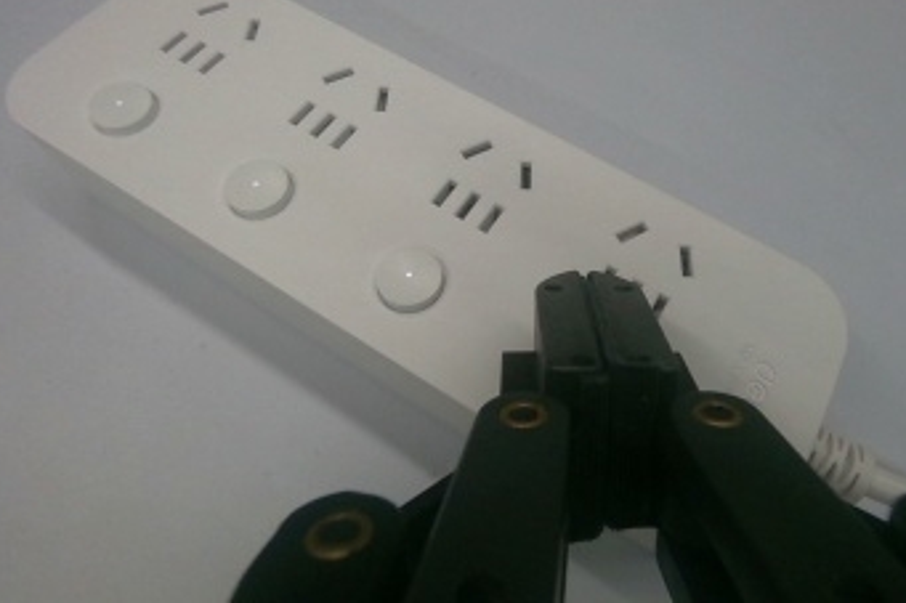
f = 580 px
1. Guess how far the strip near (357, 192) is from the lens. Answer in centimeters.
about 13.2 cm
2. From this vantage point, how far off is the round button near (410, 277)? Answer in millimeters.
about 122 mm
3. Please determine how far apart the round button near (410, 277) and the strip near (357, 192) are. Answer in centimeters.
about 2.6 cm
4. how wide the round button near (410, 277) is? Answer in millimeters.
about 14 mm
